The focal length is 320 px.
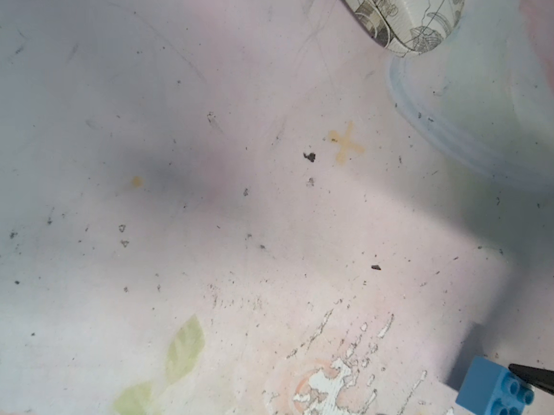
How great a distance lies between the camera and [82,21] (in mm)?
143

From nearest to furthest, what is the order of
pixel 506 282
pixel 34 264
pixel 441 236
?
pixel 34 264 < pixel 441 236 < pixel 506 282

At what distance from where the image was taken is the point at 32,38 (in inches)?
5.36

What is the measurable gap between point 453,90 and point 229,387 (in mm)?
216

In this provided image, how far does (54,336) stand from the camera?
5.23 inches

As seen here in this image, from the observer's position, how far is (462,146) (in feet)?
0.720

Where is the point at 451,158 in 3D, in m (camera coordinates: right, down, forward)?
(0.112, -0.028, 0.216)

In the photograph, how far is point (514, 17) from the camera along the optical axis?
239mm

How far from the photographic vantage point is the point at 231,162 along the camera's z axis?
0.164 metres

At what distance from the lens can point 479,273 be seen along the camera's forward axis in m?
0.223

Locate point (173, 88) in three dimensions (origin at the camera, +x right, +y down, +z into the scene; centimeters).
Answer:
(-4.9, -5.1, 15.5)

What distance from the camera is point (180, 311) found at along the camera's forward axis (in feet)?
0.499

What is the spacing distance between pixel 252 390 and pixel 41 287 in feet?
0.360

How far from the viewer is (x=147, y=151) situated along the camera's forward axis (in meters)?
0.150

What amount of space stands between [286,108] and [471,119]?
0.434ft

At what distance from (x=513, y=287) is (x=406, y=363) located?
0.341 ft

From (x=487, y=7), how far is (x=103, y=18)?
0.769 ft

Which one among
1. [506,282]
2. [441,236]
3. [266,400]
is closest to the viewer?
[266,400]

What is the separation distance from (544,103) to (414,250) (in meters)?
0.152

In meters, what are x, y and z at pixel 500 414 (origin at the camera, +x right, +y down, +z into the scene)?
(0.138, 0.120, 0.193)

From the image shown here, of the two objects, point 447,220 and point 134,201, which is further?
point 447,220

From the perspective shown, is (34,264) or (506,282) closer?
(34,264)

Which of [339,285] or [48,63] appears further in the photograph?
[339,285]
